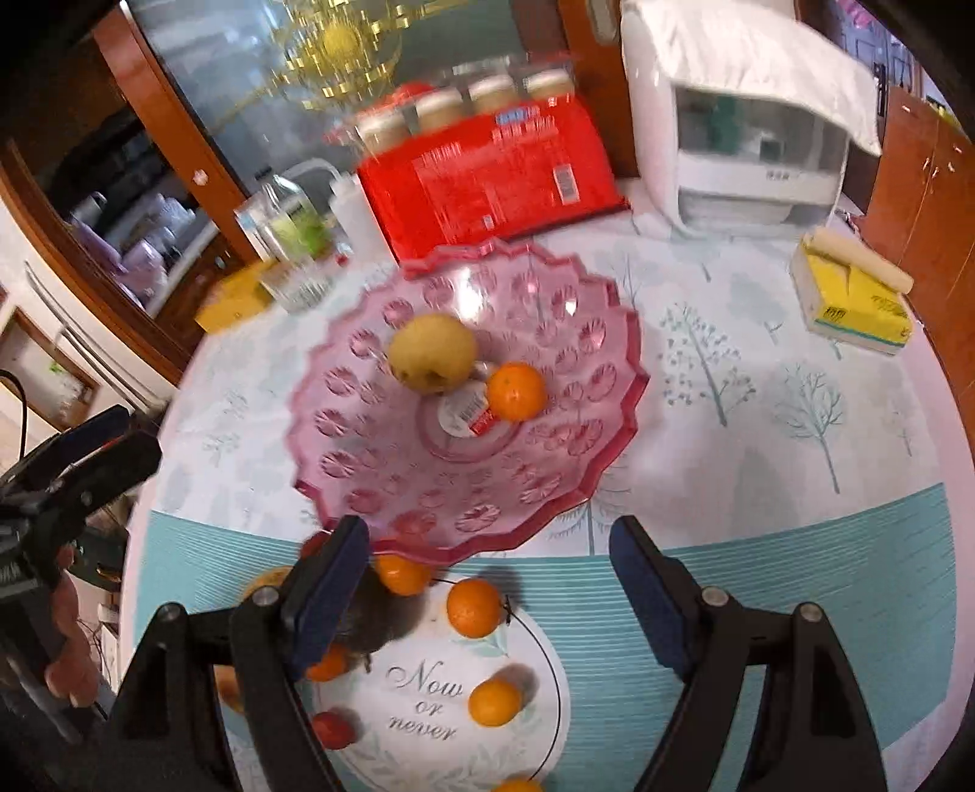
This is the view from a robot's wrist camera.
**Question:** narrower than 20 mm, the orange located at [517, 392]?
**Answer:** No

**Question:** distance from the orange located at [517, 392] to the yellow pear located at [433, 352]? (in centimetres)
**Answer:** ~7.0 cm

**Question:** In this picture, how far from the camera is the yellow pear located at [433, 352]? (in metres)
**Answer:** ~0.277 m

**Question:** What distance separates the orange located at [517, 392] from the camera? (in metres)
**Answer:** ~0.267 m

